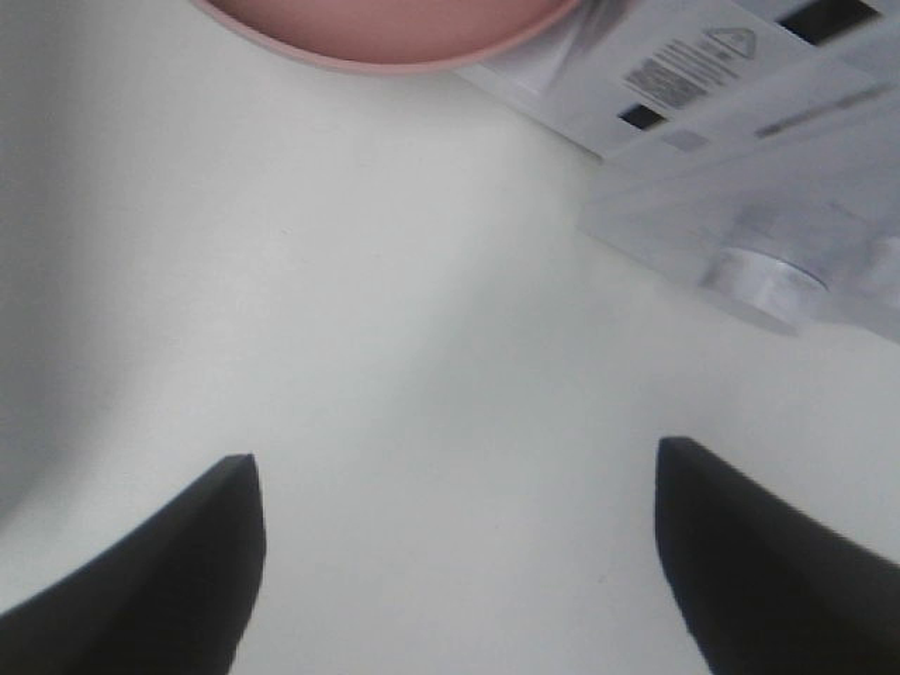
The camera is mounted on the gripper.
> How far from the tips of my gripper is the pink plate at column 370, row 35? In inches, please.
approx 8.8 inches
